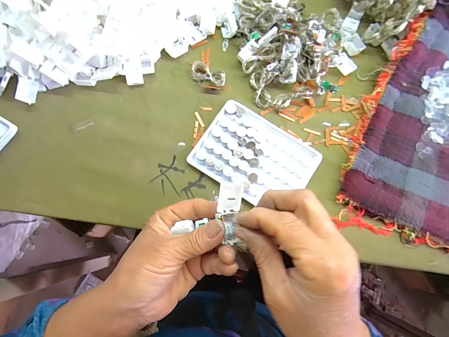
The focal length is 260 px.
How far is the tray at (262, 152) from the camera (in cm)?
29.9
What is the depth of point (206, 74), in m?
0.316
